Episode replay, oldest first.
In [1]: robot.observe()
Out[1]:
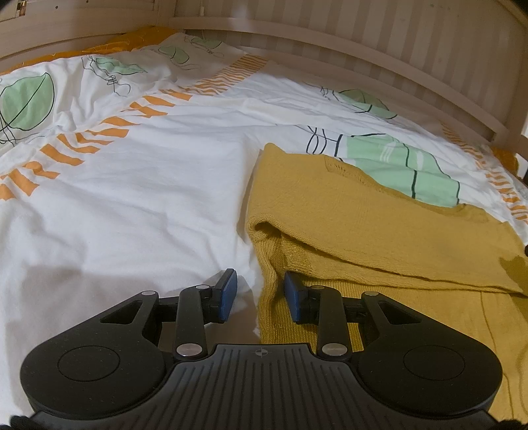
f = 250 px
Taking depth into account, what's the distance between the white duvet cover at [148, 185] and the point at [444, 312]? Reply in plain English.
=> roughly 0.235 meters
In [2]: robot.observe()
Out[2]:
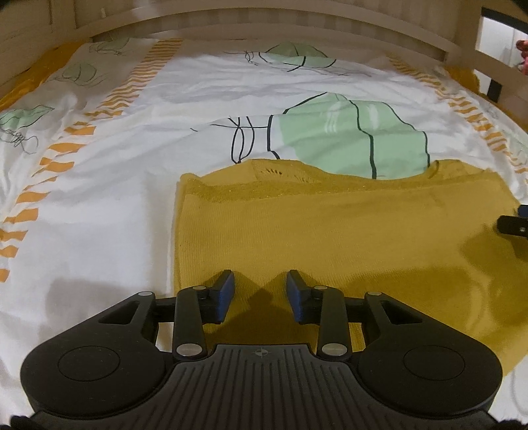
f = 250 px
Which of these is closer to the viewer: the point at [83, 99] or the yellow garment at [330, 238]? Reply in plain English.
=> The yellow garment at [330, 238], by the look of it.
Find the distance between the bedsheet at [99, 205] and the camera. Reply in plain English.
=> It's roughly 0.181 meters from the lens.
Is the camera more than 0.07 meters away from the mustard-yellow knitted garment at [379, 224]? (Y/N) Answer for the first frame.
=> Y
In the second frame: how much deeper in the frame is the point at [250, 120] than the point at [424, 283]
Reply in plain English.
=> Approximately 0.145 meters.
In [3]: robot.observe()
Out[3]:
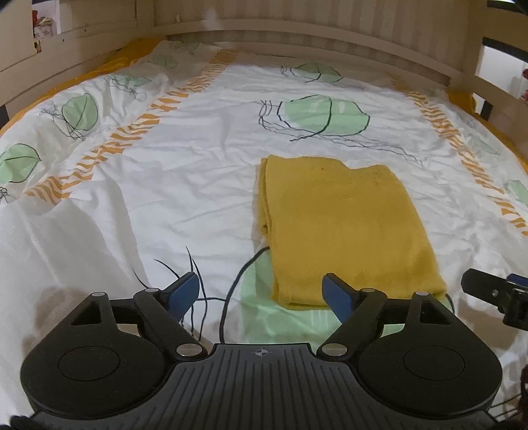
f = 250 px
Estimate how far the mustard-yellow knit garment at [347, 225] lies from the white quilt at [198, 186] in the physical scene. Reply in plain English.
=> Somewhere around 0.194 meters.
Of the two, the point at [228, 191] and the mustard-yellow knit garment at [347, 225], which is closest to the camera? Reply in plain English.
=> the mustard-yellow knit garment at [347, 225]
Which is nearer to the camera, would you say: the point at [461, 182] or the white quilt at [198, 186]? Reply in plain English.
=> The white quilt at [198, 186], by the look of it.
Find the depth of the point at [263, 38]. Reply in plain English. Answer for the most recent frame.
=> That's 1.009 meters.
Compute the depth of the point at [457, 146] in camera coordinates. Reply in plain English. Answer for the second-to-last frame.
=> About 0.278 meters.
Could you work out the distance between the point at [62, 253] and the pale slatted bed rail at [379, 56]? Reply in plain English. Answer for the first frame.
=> Straight line: 1.140 meters.
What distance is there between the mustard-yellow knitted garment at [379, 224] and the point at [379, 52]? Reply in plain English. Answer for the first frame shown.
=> 1.006 meters or so.
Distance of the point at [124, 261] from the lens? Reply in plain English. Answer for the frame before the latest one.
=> I'd estimate 0.149 meters.
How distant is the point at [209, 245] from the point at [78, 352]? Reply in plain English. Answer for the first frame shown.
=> About 0.102 meters, straight-line.
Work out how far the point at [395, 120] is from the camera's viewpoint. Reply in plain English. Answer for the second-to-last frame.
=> 0.305 meters or so.
